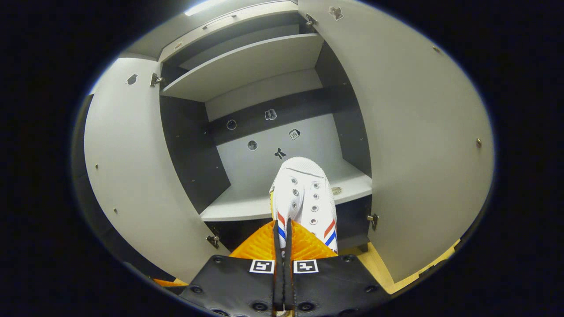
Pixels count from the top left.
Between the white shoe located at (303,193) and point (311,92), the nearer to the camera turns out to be the white shoe located at (303,193).
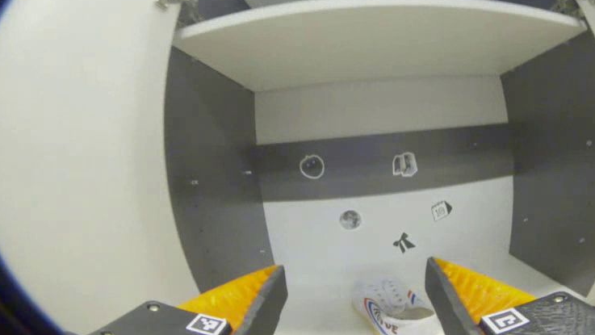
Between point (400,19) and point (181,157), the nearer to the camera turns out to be point (400,19).
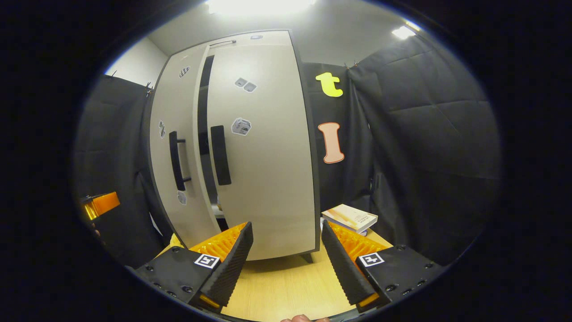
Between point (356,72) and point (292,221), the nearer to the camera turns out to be point (292,221).
